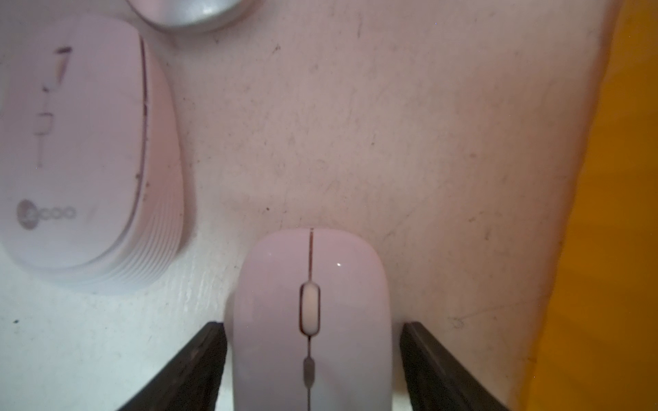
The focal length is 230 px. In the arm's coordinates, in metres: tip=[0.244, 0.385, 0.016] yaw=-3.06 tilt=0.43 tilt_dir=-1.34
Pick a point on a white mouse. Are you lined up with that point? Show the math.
White mouse: at (309, 320)
Going straight down, the gripper lands at: (323, 327)
Error right in the image ~ -0.004 m
Error up in the image ~ 0.014 m
Image right, in the arm's axes = (cos(yaw), sin(yaw)) = (cos(-3.06), sin(-3.06)) = (-0.997, -0.082)
Image up, in the arm's axes = (-sin(yaw), cos(yaw)) = (0.082, -0.997)
Move = error right * image right + error up * image up = -0.004 * (-0.997, -0.082) + 0.014 * (0.082, -0.997) = (0.005, -0.014) m
Goal = tip + move = (0.244, 0.385) + (0.005, -0.014) = (0.249, 0.371) m
Length of the move = sqrt(0.005**2 + (-0.014)**2) = 0.015 m
Lined up (within 0.02 m)? 0.015 < 0.02, so yes
